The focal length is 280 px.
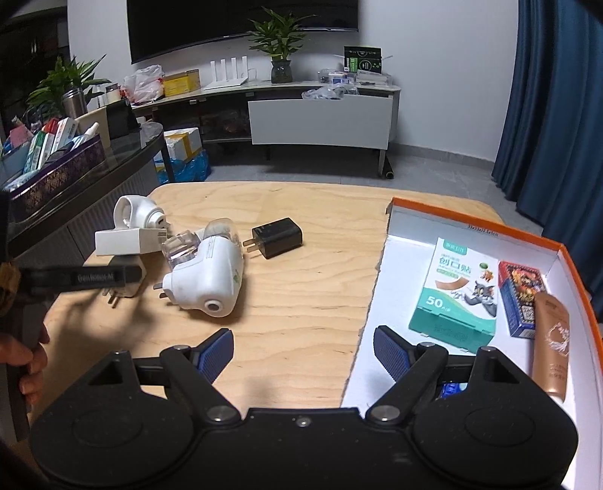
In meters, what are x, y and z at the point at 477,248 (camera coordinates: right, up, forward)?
(0.198, 0.019, 0.277)

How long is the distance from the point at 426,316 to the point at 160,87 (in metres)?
1.698

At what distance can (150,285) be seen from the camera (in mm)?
271

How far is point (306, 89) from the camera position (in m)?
1.090

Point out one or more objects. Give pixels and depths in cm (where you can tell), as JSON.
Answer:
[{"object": "black charger", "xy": [277, 237], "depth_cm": 29.4}, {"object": "copper tube", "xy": [552, 346]}, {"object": "orange-rimmed tray", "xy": [470, 222], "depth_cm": 26.8}, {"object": "teal plaster box", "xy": [459, 286], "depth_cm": 21.3}, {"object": "TV cabinet", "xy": [320, 120], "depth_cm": 107.4}, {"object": "purple basket", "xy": [56, 169]}]

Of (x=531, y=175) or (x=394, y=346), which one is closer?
(x=394, y=346)

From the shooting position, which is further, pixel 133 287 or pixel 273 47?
pixel 273 47

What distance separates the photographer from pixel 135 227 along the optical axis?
0.308 meters

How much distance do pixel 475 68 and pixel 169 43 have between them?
179.0 cm

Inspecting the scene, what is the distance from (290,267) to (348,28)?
1.451 meters

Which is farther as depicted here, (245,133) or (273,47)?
(245,133)

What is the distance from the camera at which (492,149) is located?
54.00 inches

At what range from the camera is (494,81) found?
1.069 m

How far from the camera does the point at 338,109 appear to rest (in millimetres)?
1024

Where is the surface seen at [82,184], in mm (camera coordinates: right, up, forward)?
(-393, 143, 368)

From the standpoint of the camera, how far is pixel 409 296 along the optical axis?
0.249 metres

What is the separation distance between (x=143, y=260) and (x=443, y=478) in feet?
1.146

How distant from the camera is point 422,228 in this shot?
0.295 meters
